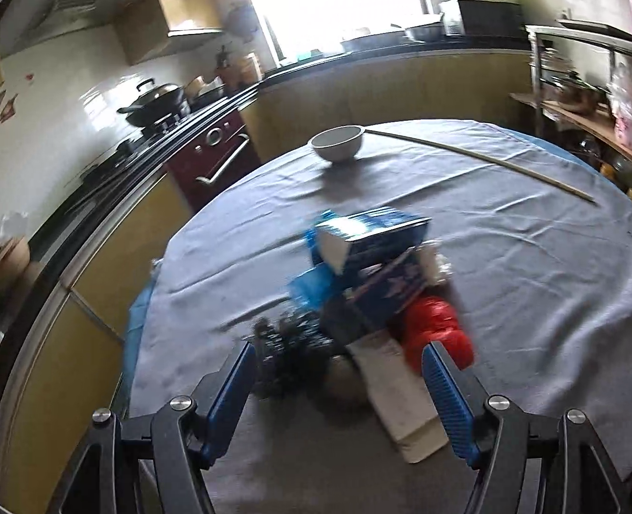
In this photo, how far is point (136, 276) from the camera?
552 mm

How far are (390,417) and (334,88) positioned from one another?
1.525 meters

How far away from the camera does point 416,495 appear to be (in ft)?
0.484

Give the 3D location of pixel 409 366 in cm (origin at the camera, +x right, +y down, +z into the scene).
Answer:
(7.4, 8.7, 21.2)

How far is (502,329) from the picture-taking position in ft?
0.724

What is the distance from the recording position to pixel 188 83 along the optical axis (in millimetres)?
1581

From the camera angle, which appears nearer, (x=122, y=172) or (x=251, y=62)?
(x=122, y=172)

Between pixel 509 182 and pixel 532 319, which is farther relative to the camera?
pixel 509 182

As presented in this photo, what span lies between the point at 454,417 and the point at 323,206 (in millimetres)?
416

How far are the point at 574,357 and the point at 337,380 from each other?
212mm

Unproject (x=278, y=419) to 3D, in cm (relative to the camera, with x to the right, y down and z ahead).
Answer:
(-3.7, 14.6, 23.2)

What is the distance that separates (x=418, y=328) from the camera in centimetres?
21.1

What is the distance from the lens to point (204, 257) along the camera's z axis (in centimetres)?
47.5

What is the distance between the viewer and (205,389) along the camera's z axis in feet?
0.271

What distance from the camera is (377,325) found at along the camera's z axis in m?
0.230

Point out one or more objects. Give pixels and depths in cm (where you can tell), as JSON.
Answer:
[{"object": "white bowl", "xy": [338, 142]}, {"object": "flat paper sleeve", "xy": [404, 400], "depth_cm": 19.4}, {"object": "long pale stick", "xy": [484, 156], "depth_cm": 43.8}, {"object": "wok", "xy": [156, 102], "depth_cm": 92.4}, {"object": "dark shiny wrapper", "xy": [291, 348], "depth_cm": 22.8}, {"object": "blue carton", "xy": [376, 253], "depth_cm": 23.9}]

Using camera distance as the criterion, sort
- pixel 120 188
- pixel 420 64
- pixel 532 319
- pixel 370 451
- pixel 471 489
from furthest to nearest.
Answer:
pixel 420 64 → pixel 120 188 → pixel 532 319 → pixel 370 451 → pixel 471 489

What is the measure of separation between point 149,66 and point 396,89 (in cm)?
143.1
